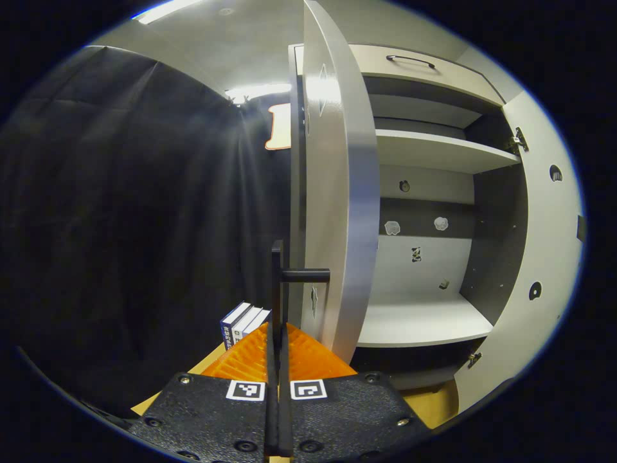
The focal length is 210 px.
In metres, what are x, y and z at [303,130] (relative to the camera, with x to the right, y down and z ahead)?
(-0.003, -0.193, 0.311)

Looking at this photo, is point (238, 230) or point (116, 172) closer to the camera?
point (116, 172)

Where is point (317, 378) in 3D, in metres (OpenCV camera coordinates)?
(0.008, 0.077, 0.073)

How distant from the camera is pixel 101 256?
346 millimetres

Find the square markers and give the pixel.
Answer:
(245, 390)

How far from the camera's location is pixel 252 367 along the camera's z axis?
77 mm

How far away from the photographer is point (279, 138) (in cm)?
89.2

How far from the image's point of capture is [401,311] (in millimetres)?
480

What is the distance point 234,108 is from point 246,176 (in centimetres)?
46.7

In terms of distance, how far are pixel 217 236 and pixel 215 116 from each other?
65.2cm

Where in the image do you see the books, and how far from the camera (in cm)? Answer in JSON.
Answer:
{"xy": [245, 319], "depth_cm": 55.6}

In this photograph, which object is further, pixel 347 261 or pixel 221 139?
pixel 221 139

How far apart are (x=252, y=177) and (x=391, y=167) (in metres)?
0.663

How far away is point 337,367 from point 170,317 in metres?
0.801

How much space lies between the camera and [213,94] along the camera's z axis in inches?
26.91

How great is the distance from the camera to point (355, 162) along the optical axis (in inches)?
3.69

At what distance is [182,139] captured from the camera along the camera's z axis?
591 mm

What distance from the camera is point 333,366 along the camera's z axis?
8.3 centimetres

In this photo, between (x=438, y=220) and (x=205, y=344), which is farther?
(x=205, y=344)
